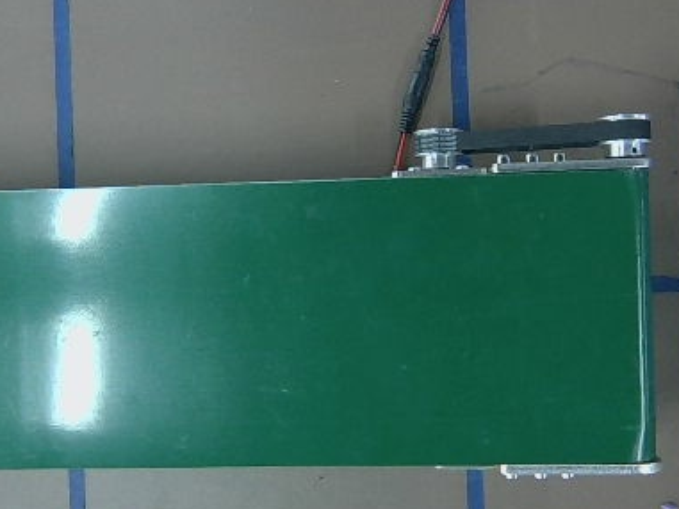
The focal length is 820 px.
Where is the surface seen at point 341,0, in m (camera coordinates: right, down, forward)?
(0.001, -0.152, 0.493)

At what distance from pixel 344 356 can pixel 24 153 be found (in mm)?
244

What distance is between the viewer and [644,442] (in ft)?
1.35

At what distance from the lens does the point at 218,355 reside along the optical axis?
436 mm

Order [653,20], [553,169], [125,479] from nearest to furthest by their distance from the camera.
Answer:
[553,169] → [653,20] → [125,479]

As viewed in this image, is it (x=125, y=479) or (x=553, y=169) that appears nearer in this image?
(x=553, y=169)

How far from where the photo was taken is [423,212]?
1.386ft

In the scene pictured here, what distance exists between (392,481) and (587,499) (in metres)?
0.12

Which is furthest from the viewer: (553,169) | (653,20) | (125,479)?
(125,479)

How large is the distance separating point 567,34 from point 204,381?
0.29 metres

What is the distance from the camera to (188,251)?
1.433 feet

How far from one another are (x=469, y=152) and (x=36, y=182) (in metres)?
0.27

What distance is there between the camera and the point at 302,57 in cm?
49.6

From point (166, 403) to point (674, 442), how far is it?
292 mm

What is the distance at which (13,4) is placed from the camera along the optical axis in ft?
1.69

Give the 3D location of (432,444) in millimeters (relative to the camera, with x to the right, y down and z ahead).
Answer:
(48, 98, 424)

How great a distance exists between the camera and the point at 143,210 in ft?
1.44

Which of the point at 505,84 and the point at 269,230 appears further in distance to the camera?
the point at 505,84

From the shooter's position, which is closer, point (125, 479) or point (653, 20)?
point (653, 20)

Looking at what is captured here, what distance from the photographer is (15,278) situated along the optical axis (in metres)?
0.45

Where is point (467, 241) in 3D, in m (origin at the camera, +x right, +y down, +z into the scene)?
(0.066, -0.007, 0.421)

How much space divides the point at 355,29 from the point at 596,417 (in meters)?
0.26

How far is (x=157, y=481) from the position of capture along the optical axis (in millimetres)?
510
